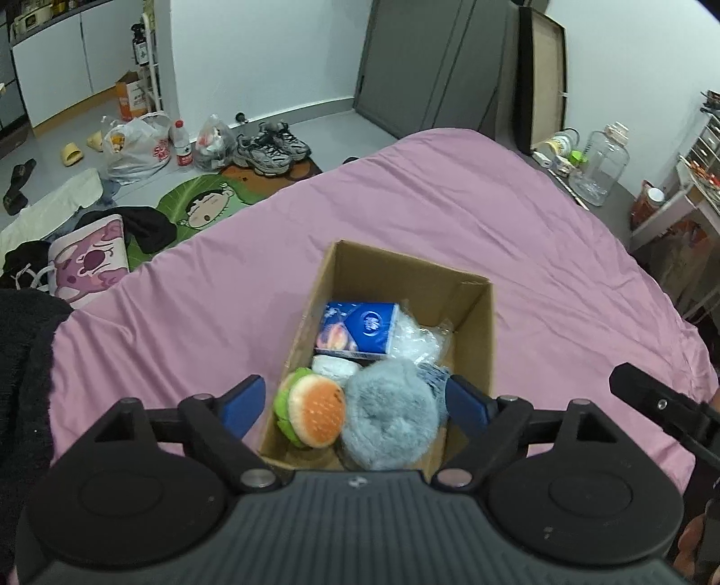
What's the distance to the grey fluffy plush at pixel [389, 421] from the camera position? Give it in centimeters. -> 23.5 cm
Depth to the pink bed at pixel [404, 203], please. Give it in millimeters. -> 474 mm
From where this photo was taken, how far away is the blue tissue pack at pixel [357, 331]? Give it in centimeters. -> 29.5 cm
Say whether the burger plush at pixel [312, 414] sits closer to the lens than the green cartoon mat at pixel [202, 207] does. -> Yes
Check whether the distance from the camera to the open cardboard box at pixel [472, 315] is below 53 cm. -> Yes
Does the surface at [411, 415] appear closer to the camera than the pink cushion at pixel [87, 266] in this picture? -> Yes
